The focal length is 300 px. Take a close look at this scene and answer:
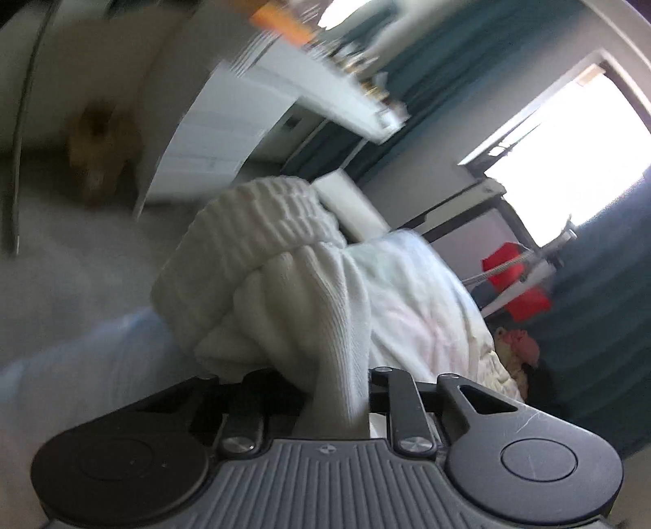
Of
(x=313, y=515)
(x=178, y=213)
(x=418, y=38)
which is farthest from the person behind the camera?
(x=418, y=38)

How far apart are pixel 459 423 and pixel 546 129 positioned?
2.26m

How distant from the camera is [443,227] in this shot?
1.03 m

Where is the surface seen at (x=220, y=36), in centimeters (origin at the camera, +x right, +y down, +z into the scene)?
(-31.1, -73.5, 65.4)

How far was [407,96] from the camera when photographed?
163.5 centimetres

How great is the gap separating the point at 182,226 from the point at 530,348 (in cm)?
186.2

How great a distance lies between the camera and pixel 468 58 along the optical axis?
1403 millimetres

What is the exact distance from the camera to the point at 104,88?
789 mm

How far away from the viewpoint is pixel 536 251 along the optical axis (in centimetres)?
110.6

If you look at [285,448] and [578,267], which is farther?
[578,267]

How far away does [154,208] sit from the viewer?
3.636ft

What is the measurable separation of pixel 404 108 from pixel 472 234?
91.0 centimetres

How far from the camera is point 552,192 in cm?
150.4

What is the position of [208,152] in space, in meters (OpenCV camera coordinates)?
(-0.430, -0.481, 1.003)

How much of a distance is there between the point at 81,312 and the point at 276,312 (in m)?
0.94

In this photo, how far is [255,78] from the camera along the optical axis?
805 mm

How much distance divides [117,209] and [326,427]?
124.4cm

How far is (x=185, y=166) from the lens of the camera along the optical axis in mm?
991

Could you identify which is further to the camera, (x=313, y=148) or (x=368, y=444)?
(x=313, y=148)

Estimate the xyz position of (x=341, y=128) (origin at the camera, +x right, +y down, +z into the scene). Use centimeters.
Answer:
(11.7, -99.0, 179.7)

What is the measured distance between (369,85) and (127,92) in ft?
4.04

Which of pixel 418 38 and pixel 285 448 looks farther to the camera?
pixel 418 38

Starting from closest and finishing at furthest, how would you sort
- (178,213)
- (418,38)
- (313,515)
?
1. (313,515)
2. (178,213)
3. (418,38)
